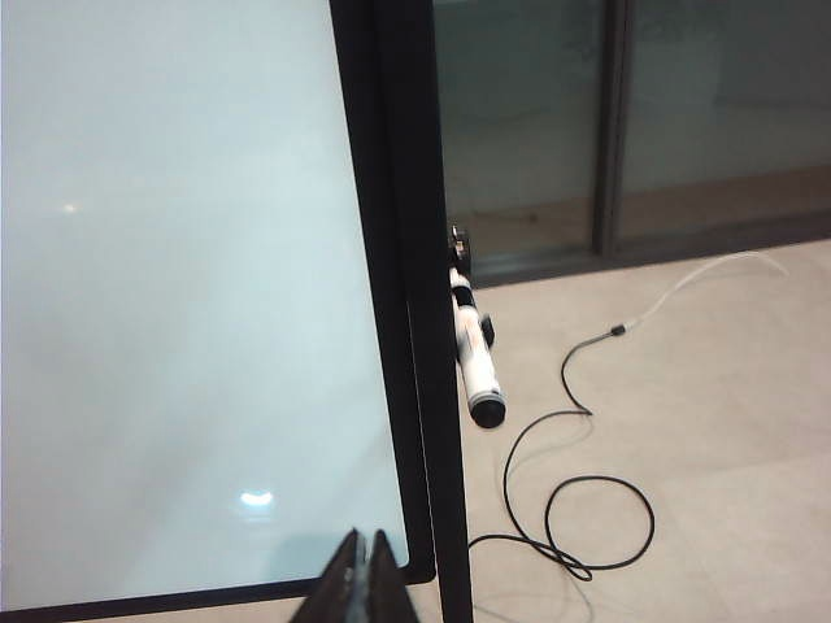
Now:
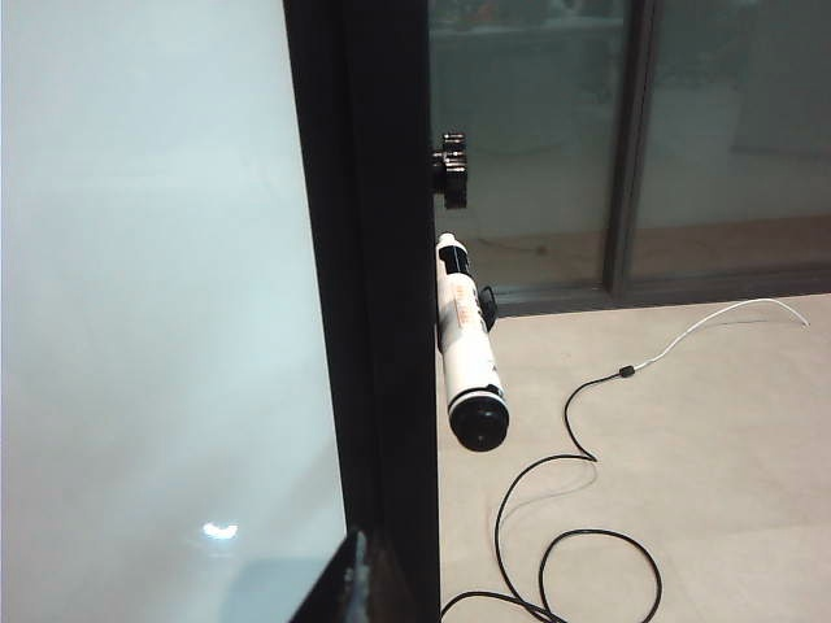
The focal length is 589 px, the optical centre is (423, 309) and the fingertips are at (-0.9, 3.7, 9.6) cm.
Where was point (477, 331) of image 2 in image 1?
[484, 351]
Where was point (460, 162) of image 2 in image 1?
[464, 247]
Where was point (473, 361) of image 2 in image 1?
[481, 373]
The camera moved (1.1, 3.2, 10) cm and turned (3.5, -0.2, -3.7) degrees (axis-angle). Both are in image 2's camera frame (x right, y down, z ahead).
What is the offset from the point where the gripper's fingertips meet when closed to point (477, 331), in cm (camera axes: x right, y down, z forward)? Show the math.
Same point in image 1: (484, 351)
Lens distortion: small
With the camera's turn undone = (484, 351) rotated by (-3.5, 0.2, 3.7) degrees = (482, 391)
Shift in y = 391 - 331 = 60 px
Pixels from centre = 391 - 309 = 82 px
Depth = (focal length * move down - pixels from centre * move ahead) / shift = (589 * 3.2 - 82 * 10) / 60 = (1884.8 - 820) / 60 = 1064.8 / 60 = 17.7 cm
Right of the camera = (x - centre x) * depth / focal length = (477 - 423) * 17.7 / 589 = 1.6 cm
Down from the camera = (y - centre y) * depth / focal length = (331 - 309) * 17.7 / 589 = 0.7 cm
Offset = (right, down, depth) - fingertips = (1.6, 0.7, 17.7) - (-0.9, 3.7, 9.6) = (2.5, -3.0, 8.1) cm
Would the fingertips close on that exact spot? no
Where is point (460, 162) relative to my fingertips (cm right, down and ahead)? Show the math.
Same point in image 1: (464, 247)
Lens distortion: small
With the camera's turn undone = (464, 247) rotated by (-3.5, 0.2, 3.7) degrees = (469, 286)
Shift in y = 286 - 162 = 124 px
Pixels from centre = 286 - 309 = -23 px
Depth = (focal length * move down - pixels from centre * move ahead) / shift = (589 * 3.2 - (-23) * 10) / 124 = (1884.8 - (-230)) / 124 = 2114.8 / 124 = 17.1 cm
Right of the camera = (x - centre x) * depth / focal length = (460 - 423) * 17.1 / 589 = 1.1 cm
Down from the camera = (y - centre y) * depth / focal length = (162 - 309) * 17.1 / 589 = -4.3 cm
Offset = (right, down, depth) - fingertips = (1.1, -4.3, 17.1) - (-0.9, 3.7, 9.6) = (2.0, -8.0, 7.5) cm
Would the fingertips close on that exact spot? no
